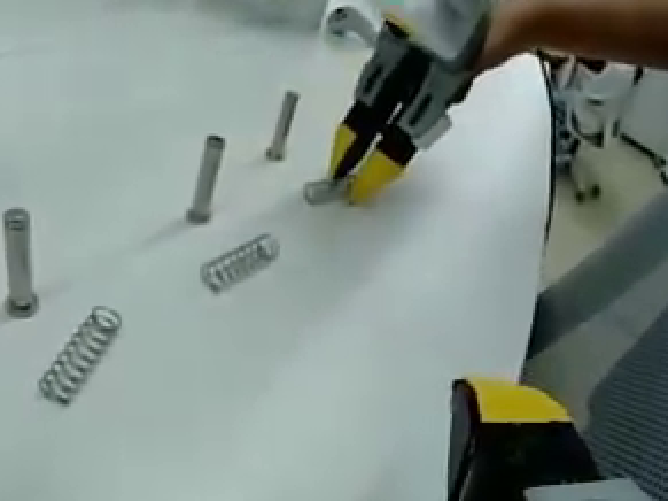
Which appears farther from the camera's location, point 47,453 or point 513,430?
point 47,453

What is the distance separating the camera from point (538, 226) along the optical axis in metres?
0.459

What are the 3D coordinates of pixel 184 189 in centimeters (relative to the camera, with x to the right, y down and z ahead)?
(-10.4, -4.2, 32.6)

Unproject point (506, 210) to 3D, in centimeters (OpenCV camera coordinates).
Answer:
(17.3, -3.2, 46.3)

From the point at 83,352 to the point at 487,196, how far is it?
1.302 ft

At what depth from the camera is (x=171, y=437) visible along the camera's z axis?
0.612ft

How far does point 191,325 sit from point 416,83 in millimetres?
246

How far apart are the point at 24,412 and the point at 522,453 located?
7.11 inches

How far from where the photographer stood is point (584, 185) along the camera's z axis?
314.6cm

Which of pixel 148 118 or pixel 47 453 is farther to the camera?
pixel 148 118

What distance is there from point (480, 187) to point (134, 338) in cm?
38.2

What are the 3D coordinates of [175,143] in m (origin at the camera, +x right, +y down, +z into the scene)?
(-0.127, -0.086, 0.371)

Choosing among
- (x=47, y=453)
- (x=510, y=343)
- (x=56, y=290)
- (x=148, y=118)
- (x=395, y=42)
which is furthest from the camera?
(x=148, y=118)

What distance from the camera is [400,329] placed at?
0.287 m

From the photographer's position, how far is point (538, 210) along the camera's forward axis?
1.610ft

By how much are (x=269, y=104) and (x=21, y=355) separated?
1.241 ft

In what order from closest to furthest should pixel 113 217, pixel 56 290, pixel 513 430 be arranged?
pixel 513 430, pixel 56 290, pixel 113 217

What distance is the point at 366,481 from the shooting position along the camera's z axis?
202mm

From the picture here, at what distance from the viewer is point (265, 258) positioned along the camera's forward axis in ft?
0.965

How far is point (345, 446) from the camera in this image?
0.213m

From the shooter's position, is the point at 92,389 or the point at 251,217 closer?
the point at 92,389

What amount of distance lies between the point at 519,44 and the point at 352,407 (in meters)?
0.285

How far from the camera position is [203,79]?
1.628ft
